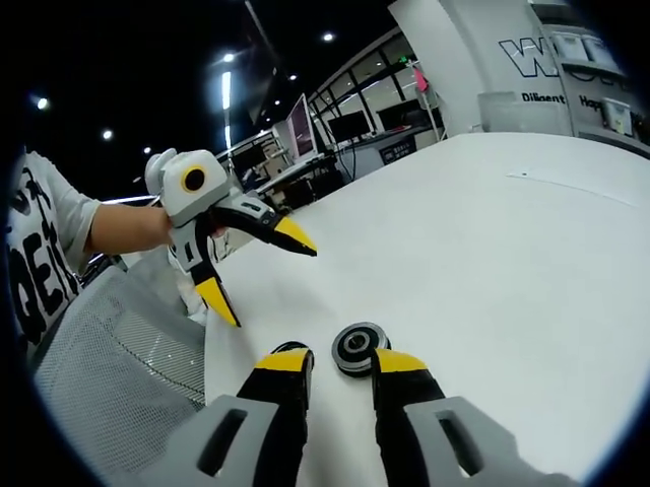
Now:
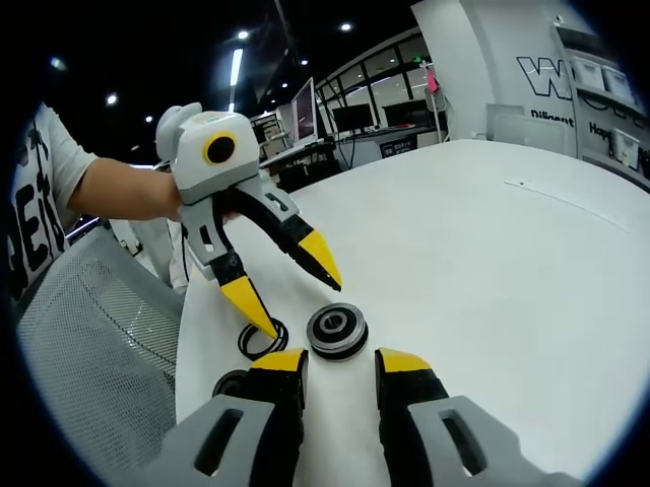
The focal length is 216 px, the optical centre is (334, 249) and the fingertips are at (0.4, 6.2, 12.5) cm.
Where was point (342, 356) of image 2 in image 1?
[367, 373]
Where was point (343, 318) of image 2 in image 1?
[366, 337]
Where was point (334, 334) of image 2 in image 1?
[358, 353]
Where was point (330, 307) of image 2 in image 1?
[352, 328]
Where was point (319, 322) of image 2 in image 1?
[343, 342]
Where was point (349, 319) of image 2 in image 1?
[372, 337]
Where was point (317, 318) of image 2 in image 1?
[341, 339]
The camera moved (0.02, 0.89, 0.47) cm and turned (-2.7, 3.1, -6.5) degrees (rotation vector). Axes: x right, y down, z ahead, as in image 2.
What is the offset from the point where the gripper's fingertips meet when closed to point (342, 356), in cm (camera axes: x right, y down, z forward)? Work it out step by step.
Same point in image 1: (367, 373)
Lens distortion: too large to triangulate
Estimated depth: about 13.3 cm
Right of the camera: about 0.5 cm
Down from the camera: about 7.3 cm
From the fingertips = (right, down, depth) - fingertips = (0.5, 7.3, 13.3) - (0.4, 6.2, 12.5) = (0.1, 1.1, 0.8) cm
Between the fingers? maybe
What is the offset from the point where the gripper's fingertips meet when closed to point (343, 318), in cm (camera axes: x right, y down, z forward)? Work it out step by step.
Same point in image 1: (366, 337)
Lens distortion: small
Corrected for the turn = (366, 337) rotated by (2.7, -3.1, 6.5) degrees = (344, 327)
Disparity in y = 327 - 318 = 9 px, too small to triangulate
Estimated depth: about 14.3 cm
Right of the camera = (x - centre x) * depth / focal length = (343 - 334) * 14.3 / 216 = 0.6 cm
Down from the camera = (y - centre y) * depth / focal length = (318 - 249) * 14.3 / 216 = 4.6 cm
From the fingertips = (right, down, depth) - fingertips = (0.6, 4.6, 14.3) - (0.4, 6.2, 12.5) = (0.2, -1.6, 1.8) cm
Between the fingers? no
